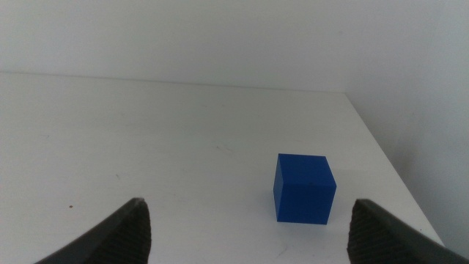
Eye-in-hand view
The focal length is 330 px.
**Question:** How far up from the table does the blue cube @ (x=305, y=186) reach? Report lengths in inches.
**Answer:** 2.2 inches.

